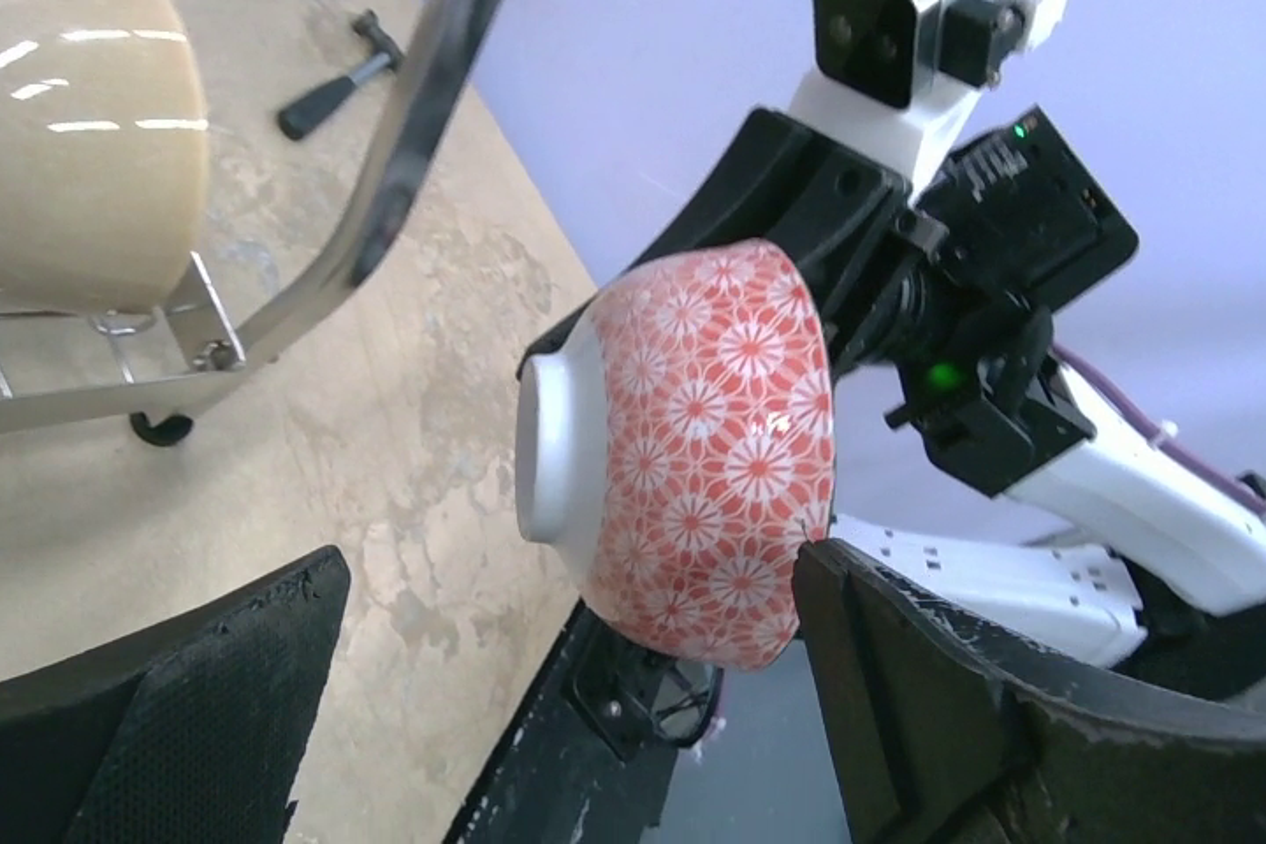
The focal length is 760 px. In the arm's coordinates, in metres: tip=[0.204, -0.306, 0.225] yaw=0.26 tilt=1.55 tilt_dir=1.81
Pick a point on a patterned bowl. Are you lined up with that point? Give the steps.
Patterned bowl: pixel (676, 408)
Where the gripper would land if it went straight down: (84, 767)
Offset right in the image ≈ 0.002 m
Offset up in the image ≈ 0.027 m
Image right, in the arm's axes = (cos(yaw), sin(yaw)) = (cos(0.26), sin(0.26)) = (0.966, 0.257)
Image up, in the arm's axes = (-sin(yaw), cos(yaw)) = (-0.257, 0.966)
Move = offset right × image right + offset up × image up = 0.002 × (0.966, 0.257) + 0.027 × (-0.257, 0.966) = (-0.005, 0.027) m
Target = tip + move = (0.204, -0.306) + (-0.005, 0.027) = (0.199, -0.279) m
Distance to move = √((-0.005)² + 0.027²) = 0.027 m
Lined up (within 0.02 m)? 0.027 ≥ 0.02, so no
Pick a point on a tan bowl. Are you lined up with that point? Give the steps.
Tan bowl: pixel (34, 95)
Where the gripper would land if it went straight down: (84, 767)
Offset right in the image ≈ -0.119 m
Offset up in the image ≈ 0.110 m
Image right, in the arm's axes = (cos(yaw), sin(yaw)) = (cos(0.26), sin(0.26)) = (0.966, 0.257)
Image up, in the arm's axes = (-sin(yaw), cos(yaw)) = (-0.257, 0.966)
Move = offset right × image right + offset up × image up = -0.119 × (0.966, 0.257) + 0.110 × (-0.257, 0.966) = (-0.143, 0.076) m
Target = tip + move = (0.204, -0.306) + (-0.143, 0.076) = (0.061, -0.230) m
Distance to move = √((-0.143)² + 0.076²) = 0.162 m
Lined up (within 0.02 m)? 0.162 ≥ 0.02, so no
